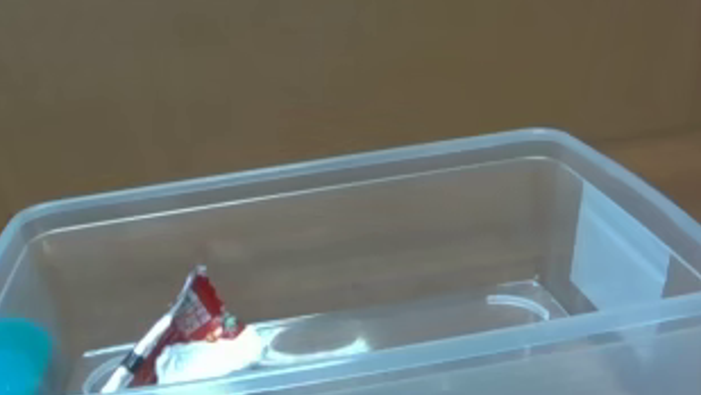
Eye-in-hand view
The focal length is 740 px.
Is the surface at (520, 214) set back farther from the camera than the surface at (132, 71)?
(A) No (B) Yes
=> (A) No
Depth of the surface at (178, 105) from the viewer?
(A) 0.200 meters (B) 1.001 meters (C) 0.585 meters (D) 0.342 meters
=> (C) 0.585 meters
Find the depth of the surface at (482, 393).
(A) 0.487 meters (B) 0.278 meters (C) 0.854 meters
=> (B) 0.278 meters
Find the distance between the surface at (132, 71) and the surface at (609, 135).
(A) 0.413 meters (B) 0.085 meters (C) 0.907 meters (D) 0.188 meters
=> (A) 0.413 meters
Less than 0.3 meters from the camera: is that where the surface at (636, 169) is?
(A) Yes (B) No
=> (B) No
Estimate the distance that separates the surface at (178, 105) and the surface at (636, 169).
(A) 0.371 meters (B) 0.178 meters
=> (A) 0.371 meters
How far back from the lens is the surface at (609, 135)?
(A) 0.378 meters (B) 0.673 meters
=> (B) 0.673 meters
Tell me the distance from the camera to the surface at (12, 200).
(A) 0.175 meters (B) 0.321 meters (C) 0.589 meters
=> (C) 0.589 meters
